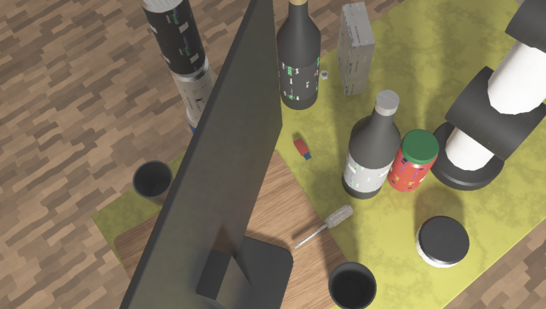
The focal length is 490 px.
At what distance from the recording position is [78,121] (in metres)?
1.995

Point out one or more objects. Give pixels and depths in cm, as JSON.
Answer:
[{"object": "cup", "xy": [352, 286], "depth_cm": 83.4}, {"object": "bottle", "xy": [372, 149], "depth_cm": 71.6}, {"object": "can", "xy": [442, 241], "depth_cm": 82.7}, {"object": "box", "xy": [355, 47], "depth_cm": 84.0}]

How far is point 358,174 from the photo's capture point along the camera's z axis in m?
0.797

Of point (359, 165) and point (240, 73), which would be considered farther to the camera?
point (359, 165)

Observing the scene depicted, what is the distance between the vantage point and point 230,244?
0.696 meters

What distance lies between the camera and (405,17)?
105.8 cm

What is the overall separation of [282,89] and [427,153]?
309mm

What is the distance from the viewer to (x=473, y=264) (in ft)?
2.765

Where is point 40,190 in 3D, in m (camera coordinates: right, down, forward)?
(-0.896, 0.138, 1.882)

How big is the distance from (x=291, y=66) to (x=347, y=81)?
146 millimetres

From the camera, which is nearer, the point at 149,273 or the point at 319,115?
the point at 149,273

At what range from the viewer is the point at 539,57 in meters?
0.638

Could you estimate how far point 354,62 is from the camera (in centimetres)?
88.2

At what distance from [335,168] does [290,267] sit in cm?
20.6

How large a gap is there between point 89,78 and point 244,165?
164.6cm

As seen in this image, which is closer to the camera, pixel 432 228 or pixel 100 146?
pixel 432 228

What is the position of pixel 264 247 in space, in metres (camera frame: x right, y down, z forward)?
(-0.015, 0.164, 0.862)

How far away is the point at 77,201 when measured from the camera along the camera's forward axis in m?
1.855
